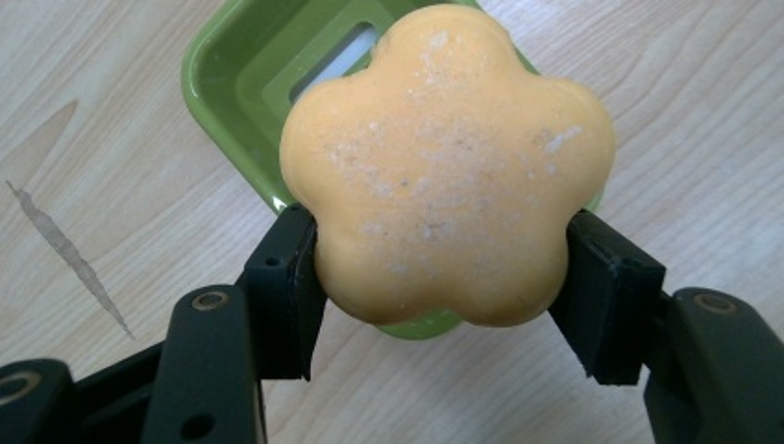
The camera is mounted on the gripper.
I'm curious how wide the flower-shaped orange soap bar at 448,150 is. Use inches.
2.3 in
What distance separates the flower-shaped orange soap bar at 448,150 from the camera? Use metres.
0.069 m
